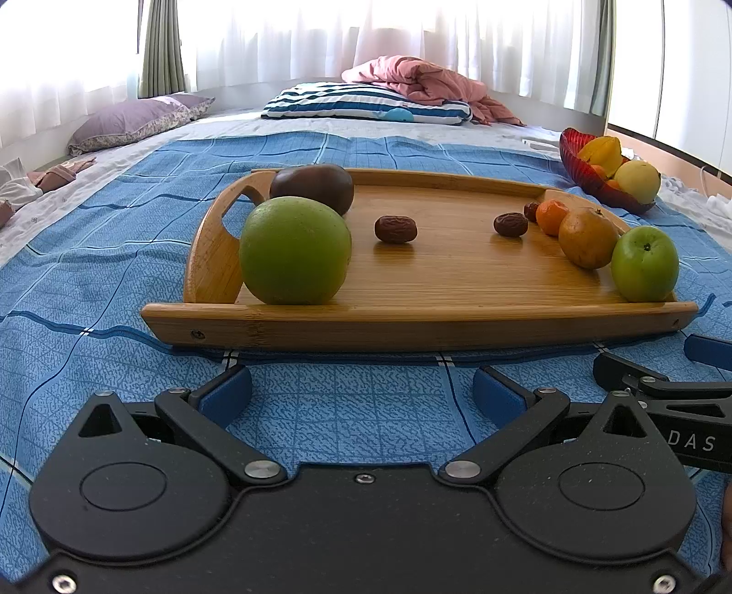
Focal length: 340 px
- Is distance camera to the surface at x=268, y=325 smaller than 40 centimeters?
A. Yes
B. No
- A.
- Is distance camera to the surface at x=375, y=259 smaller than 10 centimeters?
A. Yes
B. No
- B.
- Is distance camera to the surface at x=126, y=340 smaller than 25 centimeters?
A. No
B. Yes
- B.
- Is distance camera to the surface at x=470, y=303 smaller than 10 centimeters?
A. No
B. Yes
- A.
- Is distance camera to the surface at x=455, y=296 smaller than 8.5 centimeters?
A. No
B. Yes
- A.
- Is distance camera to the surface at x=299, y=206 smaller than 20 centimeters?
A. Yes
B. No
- A.
